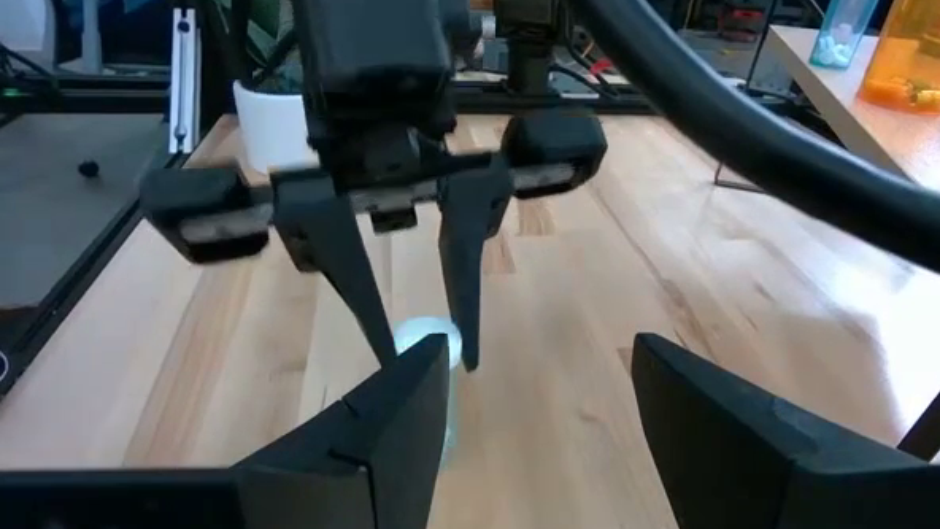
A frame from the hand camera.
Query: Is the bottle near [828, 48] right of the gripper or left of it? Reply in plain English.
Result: With respect to the fingers, the bottle near [828, 48] is located on the right.
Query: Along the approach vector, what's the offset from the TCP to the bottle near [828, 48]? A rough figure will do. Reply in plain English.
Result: Along the gripper's pointing direction, the bottle near [828, 48] lies ahead of the fingertips by 25 centimetres.
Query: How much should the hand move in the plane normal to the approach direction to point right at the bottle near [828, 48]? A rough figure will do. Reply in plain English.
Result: Aligning the claw with the bottle near [828, 48] in the end effector's frame takes 19 centimetres to the right and 7 centimetres up.
